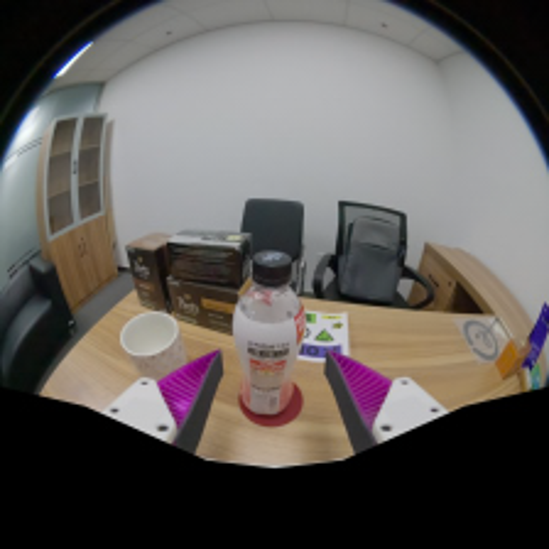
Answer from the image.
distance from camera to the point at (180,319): 15.7 in
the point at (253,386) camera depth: 8.0 in
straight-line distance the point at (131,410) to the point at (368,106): 67.2 in
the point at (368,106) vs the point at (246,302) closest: the point at (246,302)
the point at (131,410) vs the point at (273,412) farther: the point at (273,412)
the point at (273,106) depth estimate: 45.2 in
